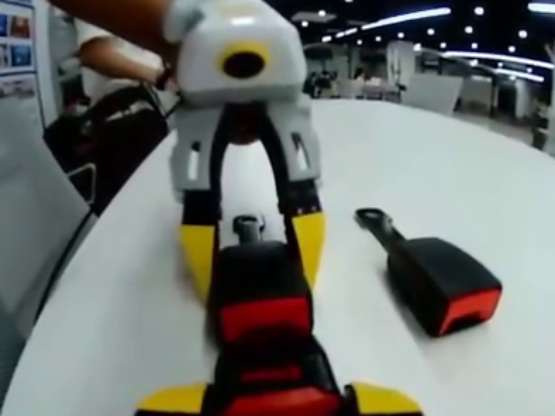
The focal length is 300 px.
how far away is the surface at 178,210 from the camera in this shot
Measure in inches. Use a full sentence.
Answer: From where the picture was taken, the surface at 178,210 is about 12.1 inches away.
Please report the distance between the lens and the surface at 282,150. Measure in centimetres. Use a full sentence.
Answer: The surface at 282,150 sits 18.6 centimetres from the camera.
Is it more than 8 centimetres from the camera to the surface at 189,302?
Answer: yes
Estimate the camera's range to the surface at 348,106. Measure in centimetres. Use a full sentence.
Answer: The z-distance from the camera to the surface at 348,106 is 123.0 centimetres.
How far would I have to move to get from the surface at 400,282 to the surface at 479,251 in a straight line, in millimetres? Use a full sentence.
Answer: The segment joining the surface at 400,282 and the surface at 479,251 has a length of 106 millimetres.
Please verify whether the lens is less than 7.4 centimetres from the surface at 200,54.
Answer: no
